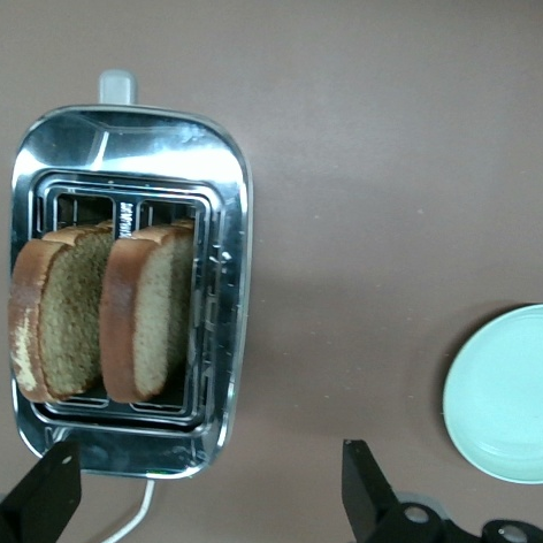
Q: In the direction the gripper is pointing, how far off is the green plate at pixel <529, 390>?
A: 30.4 centimetres.
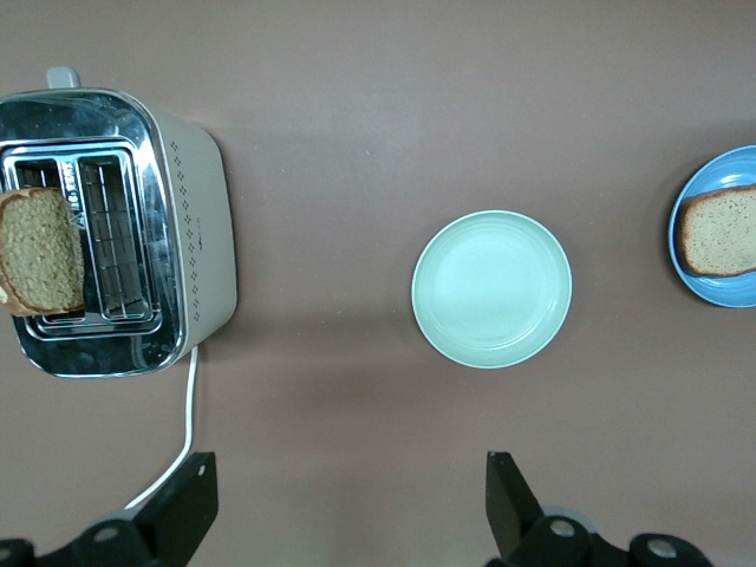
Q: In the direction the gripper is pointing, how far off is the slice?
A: 22.3 centimetres.
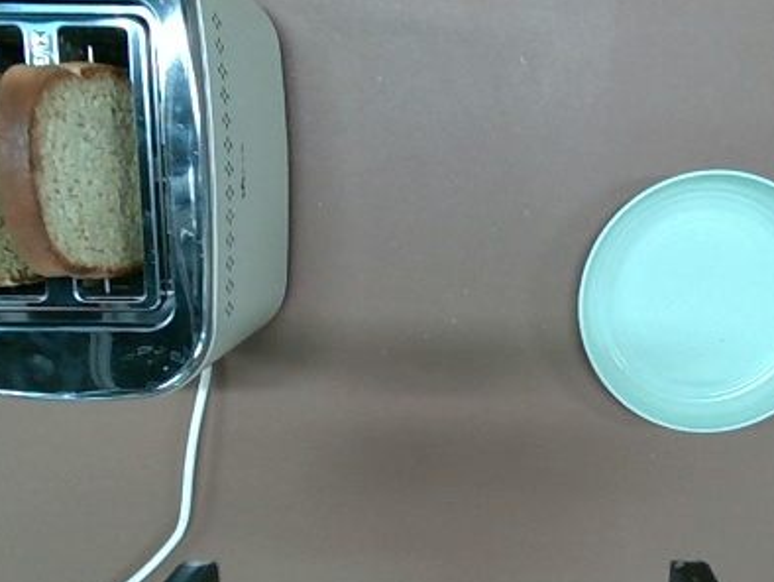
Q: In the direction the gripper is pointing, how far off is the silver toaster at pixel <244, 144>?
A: 29.6 centimetres.
